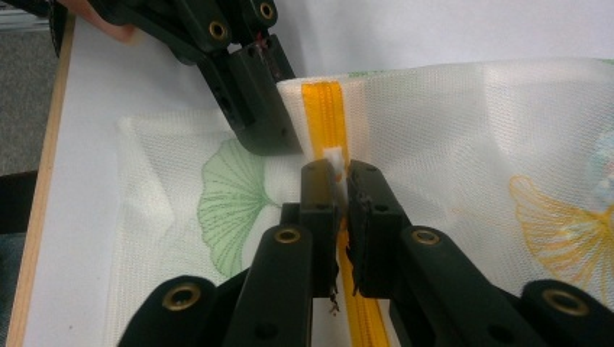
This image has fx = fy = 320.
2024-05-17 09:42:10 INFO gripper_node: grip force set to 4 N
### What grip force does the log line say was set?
4 N

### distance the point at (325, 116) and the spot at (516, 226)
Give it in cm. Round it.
8 centimetres

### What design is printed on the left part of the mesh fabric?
A green fan-shaped leaf

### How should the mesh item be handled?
Grip it gently and avoid snagging or stretching the thin mesh.

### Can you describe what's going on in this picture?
Black gripper fingers reach in from the bottom of the view over a pale mesh fabric item with a bright closure strip. Another black gripper comes in from the upper left and meets the edge of the fabric. The item lies on a white surface.

